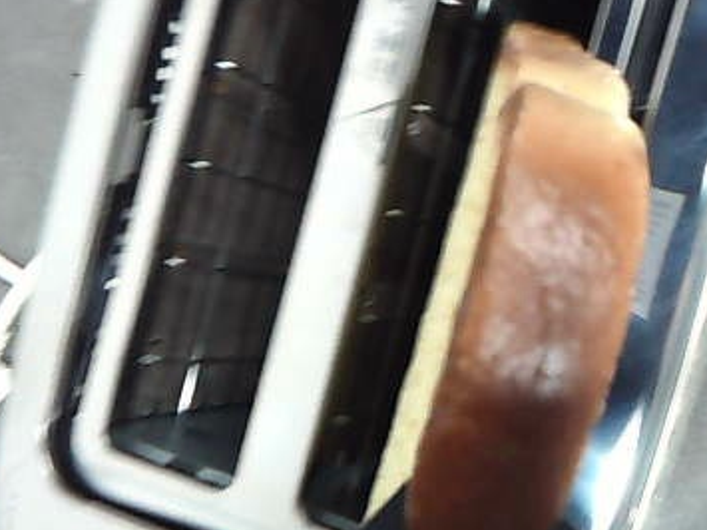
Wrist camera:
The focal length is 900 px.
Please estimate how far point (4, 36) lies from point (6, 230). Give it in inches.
3.8 in
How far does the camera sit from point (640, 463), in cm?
17.6 cm
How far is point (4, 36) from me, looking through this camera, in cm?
48.4 cm
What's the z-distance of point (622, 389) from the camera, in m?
0.174 m
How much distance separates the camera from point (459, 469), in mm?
91 mm
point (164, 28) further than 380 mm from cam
No
